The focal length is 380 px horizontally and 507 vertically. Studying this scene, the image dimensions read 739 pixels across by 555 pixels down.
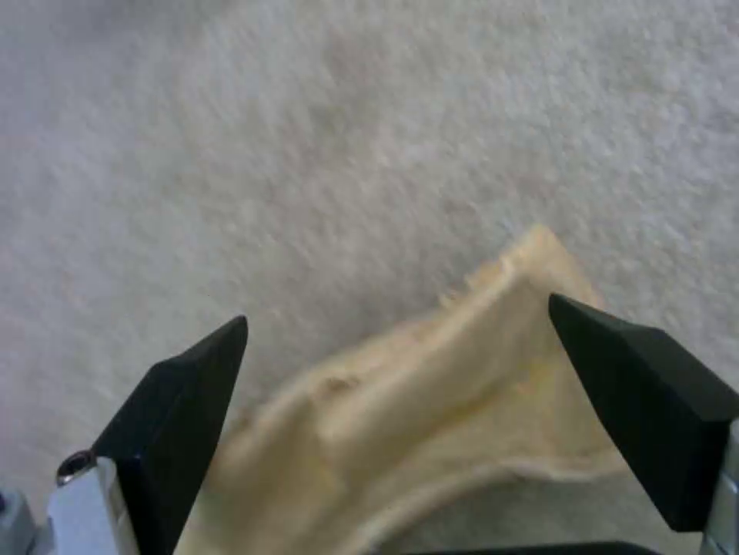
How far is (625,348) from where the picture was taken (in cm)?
9.5

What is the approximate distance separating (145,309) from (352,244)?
0.466 feet

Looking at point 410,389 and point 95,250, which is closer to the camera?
point 410,389

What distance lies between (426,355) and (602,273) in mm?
108

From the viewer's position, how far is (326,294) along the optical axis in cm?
22.3

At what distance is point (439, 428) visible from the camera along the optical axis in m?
0.16

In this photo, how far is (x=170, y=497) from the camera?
0.08 m

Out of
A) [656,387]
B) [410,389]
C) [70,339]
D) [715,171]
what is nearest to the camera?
[656,387]

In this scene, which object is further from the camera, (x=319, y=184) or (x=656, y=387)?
(x=319, y=184)

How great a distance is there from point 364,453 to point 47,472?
20.3 centimetres

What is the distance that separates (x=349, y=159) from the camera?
0.25 metres

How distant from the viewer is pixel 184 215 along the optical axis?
268 mm

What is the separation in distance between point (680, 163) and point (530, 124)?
0.254 feet

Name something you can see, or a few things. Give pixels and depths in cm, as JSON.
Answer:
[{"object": "carpet", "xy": [309, 139], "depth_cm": 25.5}]

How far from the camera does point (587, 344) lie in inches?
4.37

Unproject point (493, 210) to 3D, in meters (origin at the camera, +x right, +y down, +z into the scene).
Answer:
(0.071, -0.028, 0.216)

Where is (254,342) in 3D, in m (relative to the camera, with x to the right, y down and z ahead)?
(-0.066, 0.029, 0.222)

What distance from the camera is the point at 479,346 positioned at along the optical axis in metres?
0.15
